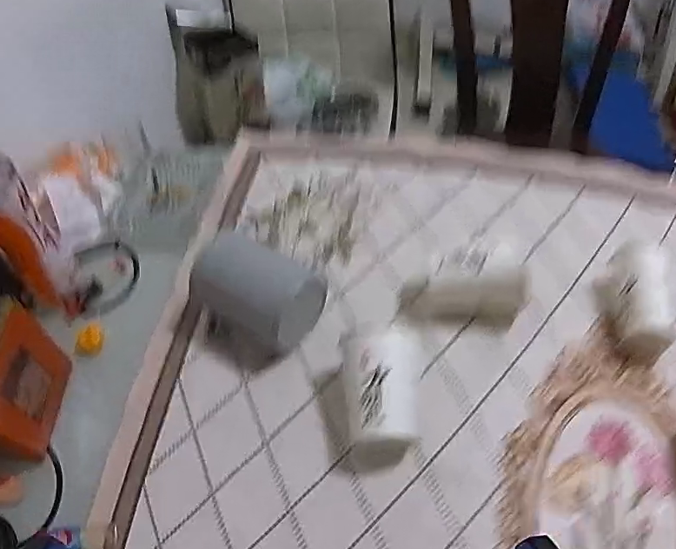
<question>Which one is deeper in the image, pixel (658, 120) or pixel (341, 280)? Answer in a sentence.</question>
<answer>As for pixel (341, 280) and pixel (658, 120), the farther away is pixel (658, 120).</answer>
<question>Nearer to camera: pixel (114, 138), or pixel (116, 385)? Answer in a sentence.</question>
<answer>Comparing pixel (114, 138) and pixel (116, 385), the smaller distance from the camera belongs to pixel (116, 385).</answer>
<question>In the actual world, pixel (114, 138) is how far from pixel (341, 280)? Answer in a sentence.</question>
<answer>Taking depth into account, pixel (114, 138) and pixel (341, 280) are 37.2 cm apart.</answer>
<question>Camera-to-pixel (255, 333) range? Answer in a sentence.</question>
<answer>The distance from the camera to pixel (255, 333) is 45.5 cm.</answer>
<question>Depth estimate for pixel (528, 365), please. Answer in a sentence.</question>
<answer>Seen from the camera, pixel (528, 365) lies at a depth of 46.2 cm.</answer>
